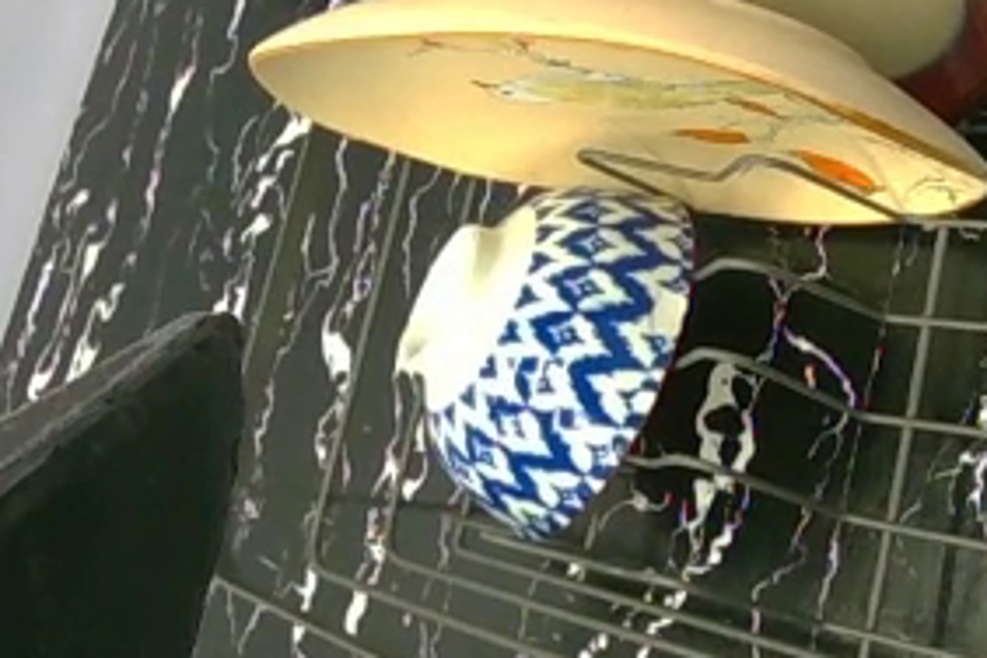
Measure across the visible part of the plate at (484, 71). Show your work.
Physical size ≈ 16.9 cm
Opposite edges: (274, 37), (960, 137)
Apparent size = √((960 - 274)² + (137 - 37)²) = 693 px
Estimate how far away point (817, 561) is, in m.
0.42
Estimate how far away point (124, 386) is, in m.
0.12
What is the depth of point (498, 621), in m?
0.50
